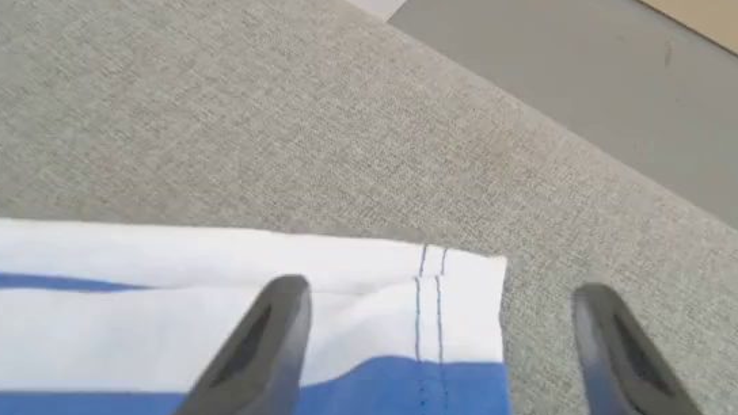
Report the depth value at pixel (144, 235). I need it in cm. 16.2 centimeters
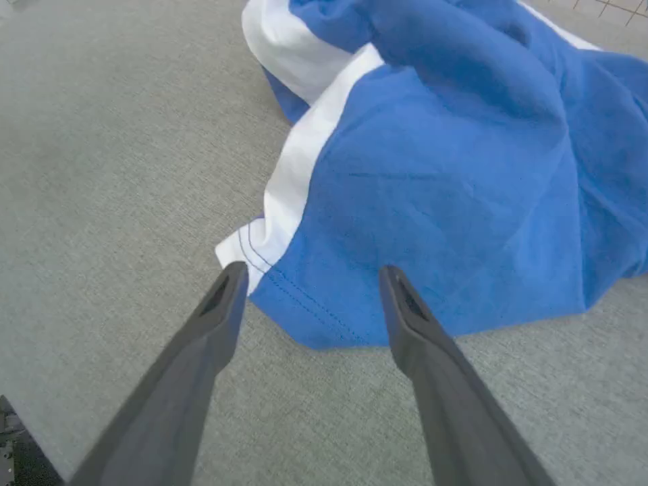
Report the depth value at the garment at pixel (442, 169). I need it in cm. 13.6 centimeters
